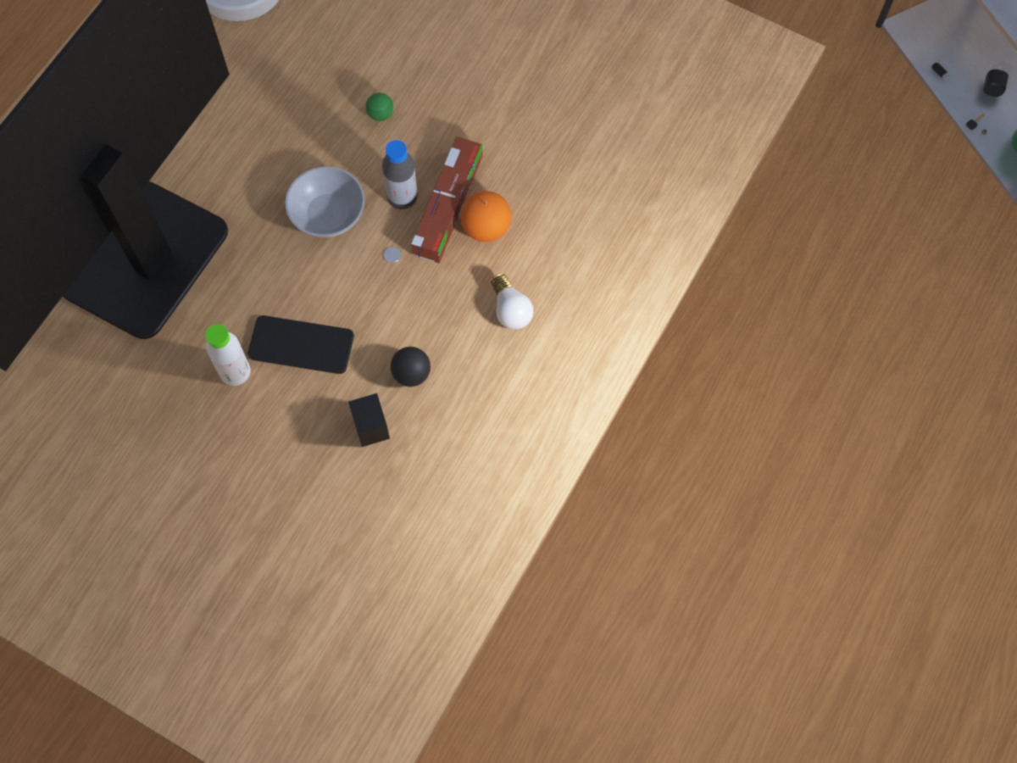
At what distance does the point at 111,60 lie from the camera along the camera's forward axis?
158.9 centimetres

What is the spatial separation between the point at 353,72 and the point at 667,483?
0.946 m

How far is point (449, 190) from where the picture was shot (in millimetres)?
1922

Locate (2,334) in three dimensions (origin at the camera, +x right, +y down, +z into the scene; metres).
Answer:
(-0.641, -0.060, 1.656)

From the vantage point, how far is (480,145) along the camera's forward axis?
1.951 meters

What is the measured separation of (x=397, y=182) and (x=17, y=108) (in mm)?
567

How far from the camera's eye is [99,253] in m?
1.909

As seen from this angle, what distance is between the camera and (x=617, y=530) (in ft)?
7.866

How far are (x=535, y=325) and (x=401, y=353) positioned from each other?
20.7cm

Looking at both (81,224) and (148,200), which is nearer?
(81,224)

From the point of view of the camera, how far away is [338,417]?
1.829m

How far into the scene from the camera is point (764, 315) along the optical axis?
2561 mm

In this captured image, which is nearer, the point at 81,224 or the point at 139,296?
the point at 81,224

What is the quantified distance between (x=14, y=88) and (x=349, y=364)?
1.333 m

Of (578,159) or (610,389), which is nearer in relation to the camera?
(610,389)

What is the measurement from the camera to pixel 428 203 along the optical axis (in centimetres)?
191.4

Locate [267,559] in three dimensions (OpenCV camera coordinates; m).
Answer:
(-0.324, 0.240, 1.753)
